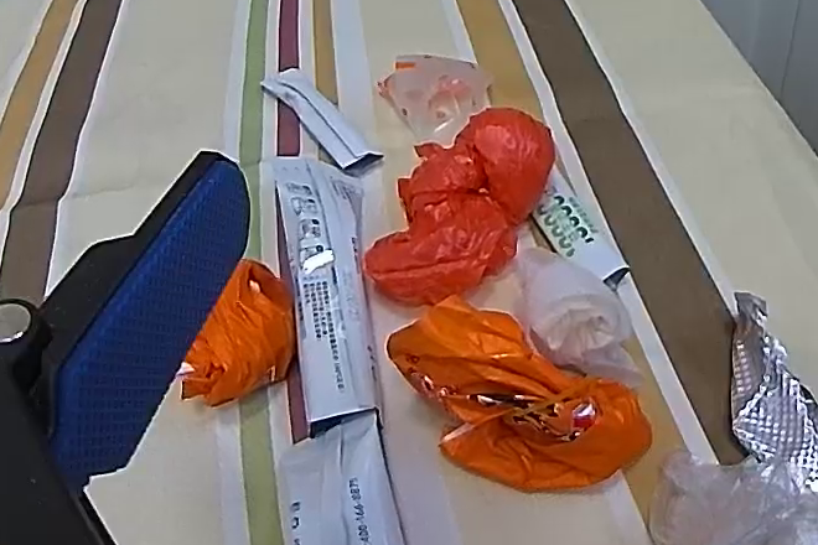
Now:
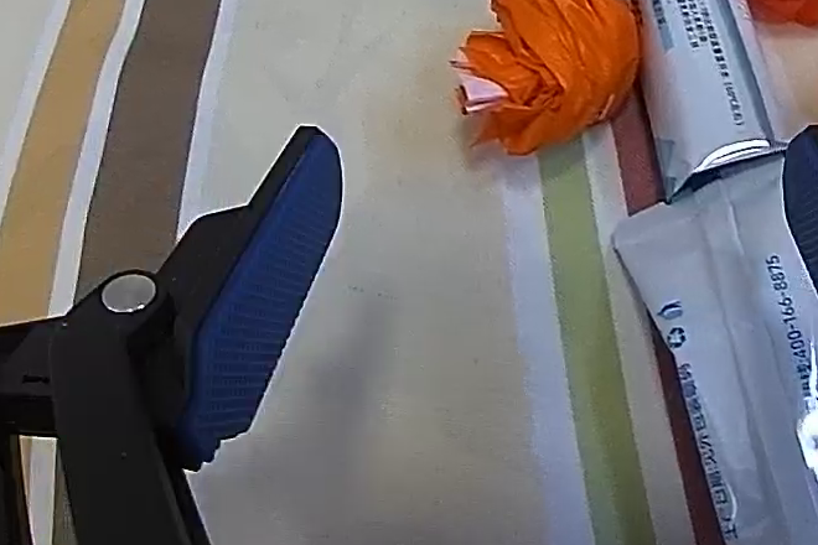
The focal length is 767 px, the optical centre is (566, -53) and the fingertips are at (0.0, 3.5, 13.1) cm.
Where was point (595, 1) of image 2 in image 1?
[247, 310]
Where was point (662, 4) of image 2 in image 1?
[302, 306]
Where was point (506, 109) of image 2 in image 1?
[193, 380]
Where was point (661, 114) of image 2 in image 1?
[302, 381]
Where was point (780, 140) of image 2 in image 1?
[368, 403]
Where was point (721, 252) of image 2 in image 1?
[328, 473]
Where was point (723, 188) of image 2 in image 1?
[339, 431]
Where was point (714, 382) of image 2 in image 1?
out of view
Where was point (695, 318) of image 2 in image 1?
[306, 513]
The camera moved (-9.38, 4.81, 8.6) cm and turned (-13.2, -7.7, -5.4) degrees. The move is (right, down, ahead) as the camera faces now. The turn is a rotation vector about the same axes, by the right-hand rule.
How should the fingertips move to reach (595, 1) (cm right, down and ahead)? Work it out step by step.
In image 1: (247, 310)
Lens distortion: too large to triangulate
Depth by eye ≈ 18.1 cm
Right of the camera = (x − centre x) × depth ÷ focal length = (595 − 566) × 18.1 ÷ 767 = 0.7 cm
Down from the camera = (y − centre y) × depth ÷ focal length = (1 − (-53)) × 18.1 ÷ 767 = 1.3 cm
From the fingertips = (right, down, depth) − fingertips = (0.7, 1.3, 18.1) − (0.0, 3.5, 13.1) = (0.7, -2.2, 5.0) cm
Would the fingertips close on that exact spot? no
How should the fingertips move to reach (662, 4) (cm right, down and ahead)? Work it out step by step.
In image 1: (302, 306)
Lens distortion: too large to triangulate
Depth by eye ≈ 19.3 cm
Right of the camera = (x − centre x) × depth ÷ focal length = (662 − 566) × 19.3 ÷ 767 = 2.4 cm
Down from the camera = (y − centre y) × depth ÷ focal length = (4 − (-53)) × 19.3 ÷ 767 = 1.4 cm
From the fingertips = (right, down, depth) − fingertips = (2.4, 1.4, 19.3) − (0.0, 3.5, 13.1) = (2.4, -2.1, 6.2) cm
Would the fingertips close on that exact spot? no
